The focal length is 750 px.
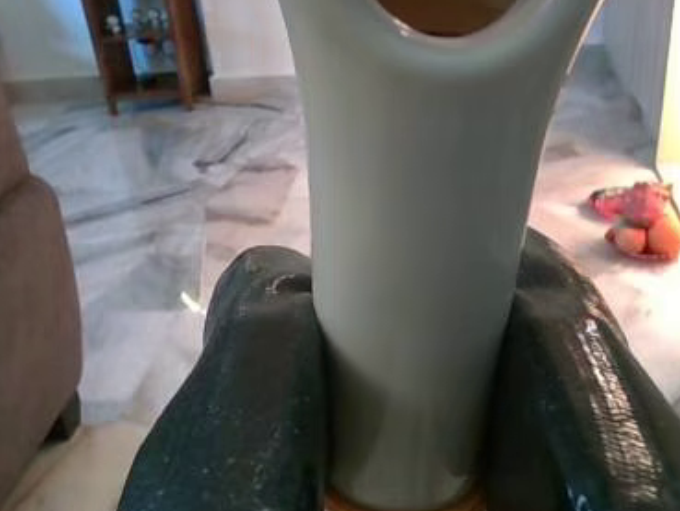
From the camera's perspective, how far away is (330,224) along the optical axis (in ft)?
0.235

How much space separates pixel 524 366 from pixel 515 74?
0.100 ft

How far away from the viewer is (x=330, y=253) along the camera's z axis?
7.4 centimetres

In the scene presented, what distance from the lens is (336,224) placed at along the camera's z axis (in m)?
0.071

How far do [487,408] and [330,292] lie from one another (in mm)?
24

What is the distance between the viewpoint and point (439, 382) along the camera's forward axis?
76 mm

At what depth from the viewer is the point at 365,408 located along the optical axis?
0.080 metres

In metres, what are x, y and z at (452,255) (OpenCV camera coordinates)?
(0.010, 0.000, 0.068)

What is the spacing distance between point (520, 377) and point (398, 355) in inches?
0.51

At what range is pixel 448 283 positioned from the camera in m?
0.069

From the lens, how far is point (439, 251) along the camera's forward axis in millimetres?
67

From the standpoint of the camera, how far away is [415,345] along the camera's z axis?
7.3 cm

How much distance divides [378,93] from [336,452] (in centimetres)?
4.3

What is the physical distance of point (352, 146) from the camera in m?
0.064

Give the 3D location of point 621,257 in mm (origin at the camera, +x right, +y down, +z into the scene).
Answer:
(610, 3, 1618)

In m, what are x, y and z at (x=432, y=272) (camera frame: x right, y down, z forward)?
(0.008, 0.001, 0.068)
